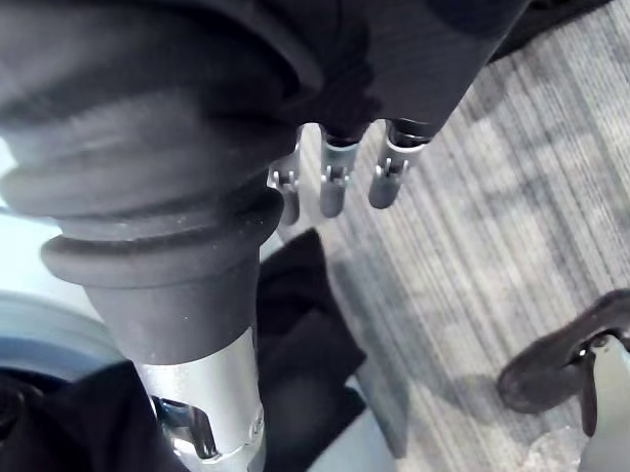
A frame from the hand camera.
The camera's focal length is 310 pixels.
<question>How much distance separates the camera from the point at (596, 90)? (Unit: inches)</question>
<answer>13.3 inches</answer>
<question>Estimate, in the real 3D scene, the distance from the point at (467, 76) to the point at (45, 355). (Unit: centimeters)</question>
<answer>29.8 centimeters</answer>
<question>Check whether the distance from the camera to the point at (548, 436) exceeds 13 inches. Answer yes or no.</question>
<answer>yes</answer>
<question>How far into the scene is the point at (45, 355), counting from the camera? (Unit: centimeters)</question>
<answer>21.5 centimeters</answer>
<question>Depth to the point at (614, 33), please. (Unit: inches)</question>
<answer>12.8 inches</answer>
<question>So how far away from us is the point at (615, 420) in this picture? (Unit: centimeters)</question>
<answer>26.1 centimeters</answer>
